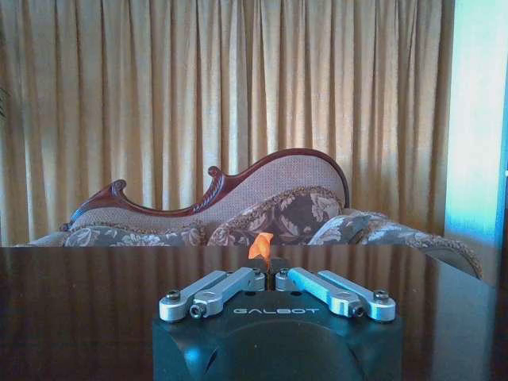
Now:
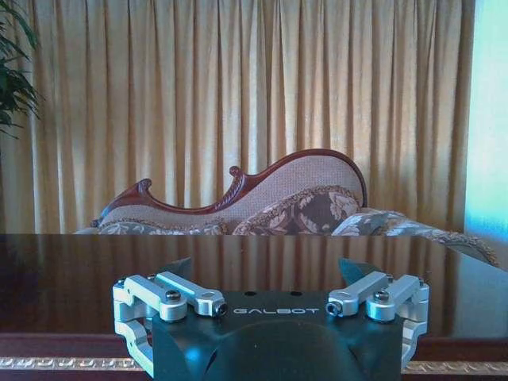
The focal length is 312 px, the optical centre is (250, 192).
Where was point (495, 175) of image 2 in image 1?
[475, 175]
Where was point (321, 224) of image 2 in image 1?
[303, 226]
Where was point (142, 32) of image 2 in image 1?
[116, 25]
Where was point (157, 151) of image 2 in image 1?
[133, 150]
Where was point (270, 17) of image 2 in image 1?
[250, 12]
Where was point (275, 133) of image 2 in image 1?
[256, 132]
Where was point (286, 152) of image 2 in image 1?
[268, 152]
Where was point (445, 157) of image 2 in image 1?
[426, 156]
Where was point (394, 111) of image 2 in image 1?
[376, 110]
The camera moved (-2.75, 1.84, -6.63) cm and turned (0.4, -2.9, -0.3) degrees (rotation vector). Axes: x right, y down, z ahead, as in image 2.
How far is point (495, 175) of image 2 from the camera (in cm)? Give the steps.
In image 1: (475, 175)
Lens distortion: small
Corrected for the turn = (475, 175) rotated by (-0.4, 2.9, 0.3) degrees = (500, 178)
Shift in x = 500 - 495 = 5 px, too small to triangulate
Estimated depth ~ 179.3 cm
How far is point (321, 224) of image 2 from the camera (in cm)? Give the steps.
In image 1: (303, 226)
Lens distortion: small
Corrected for the turn = (303, 226) rotated by (-0.4, 2.9, 0.3) degrees = (319, 229)
Shift in y = 229 - 224 = 5 px, too small to triangulate
Estimated depth ~ 163.2 cm
